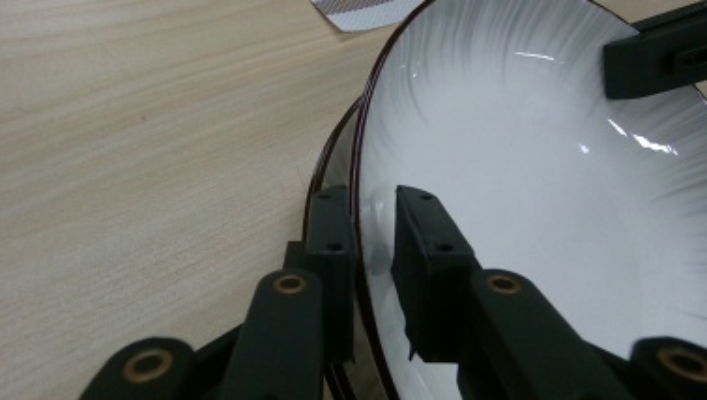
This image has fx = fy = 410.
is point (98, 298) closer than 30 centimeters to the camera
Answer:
Yes
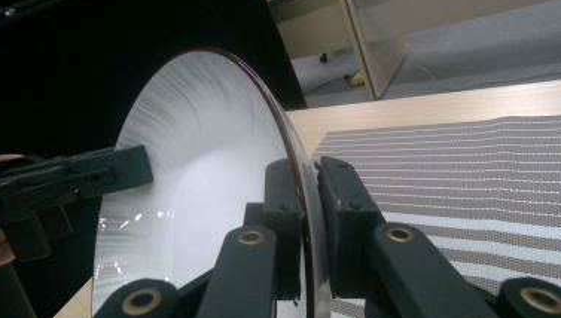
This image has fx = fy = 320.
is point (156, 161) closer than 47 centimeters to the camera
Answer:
Yes
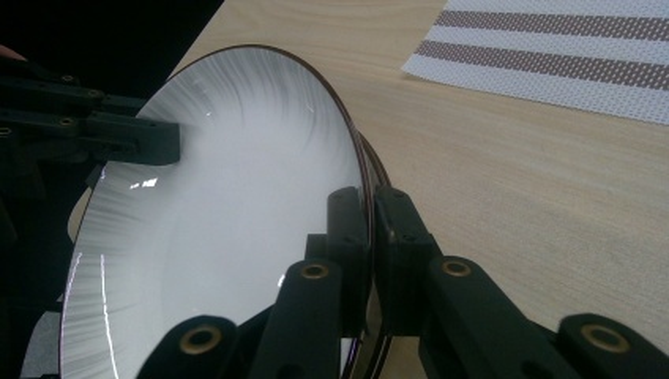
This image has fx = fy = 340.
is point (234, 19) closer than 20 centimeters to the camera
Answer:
No
